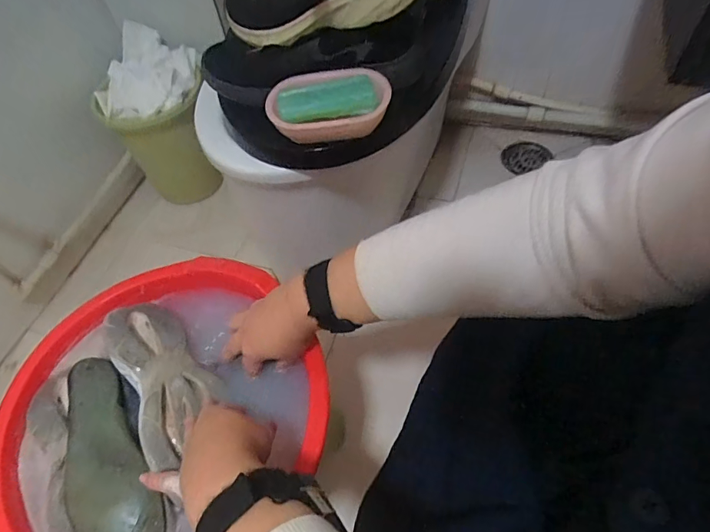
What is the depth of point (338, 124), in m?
0.516
